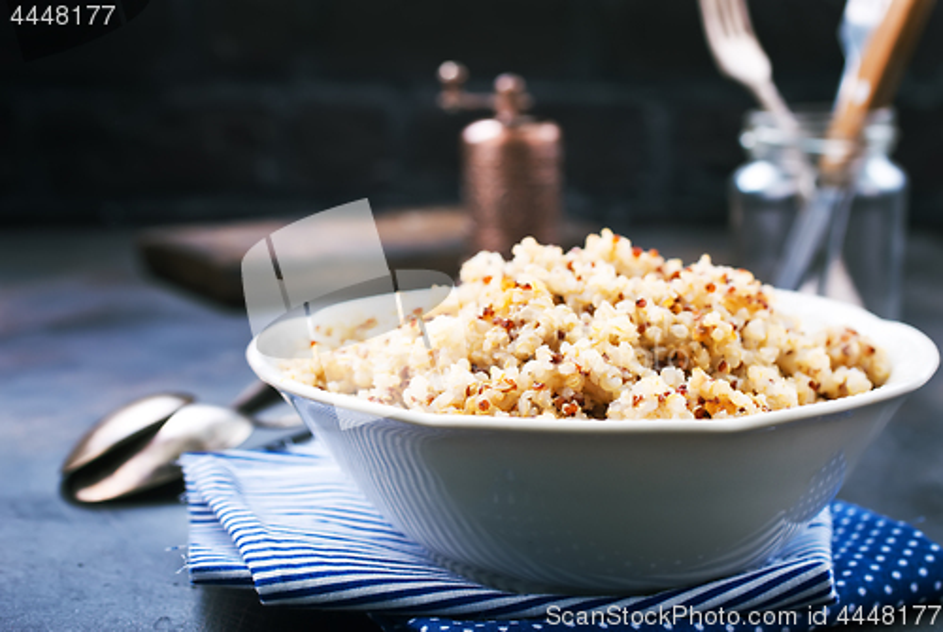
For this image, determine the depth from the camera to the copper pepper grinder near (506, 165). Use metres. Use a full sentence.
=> From where the picture was taken, the copper pepper grinder near (506, 165) is about 0.842 metres away.
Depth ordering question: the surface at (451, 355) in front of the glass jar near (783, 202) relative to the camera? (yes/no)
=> yes
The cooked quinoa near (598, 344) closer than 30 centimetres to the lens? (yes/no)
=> no
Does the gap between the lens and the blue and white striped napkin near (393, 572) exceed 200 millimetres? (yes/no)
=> yes
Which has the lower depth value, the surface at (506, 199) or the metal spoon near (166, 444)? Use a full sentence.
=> Checking the surface at (506, 199) against the metal spoon near (166, 444), the one with less depth is the metal spoon near (166, 444).
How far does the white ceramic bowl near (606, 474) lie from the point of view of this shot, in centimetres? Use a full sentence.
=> The white ceramic bowl near (606, 474) is at a depth of 38.9 centimetres.
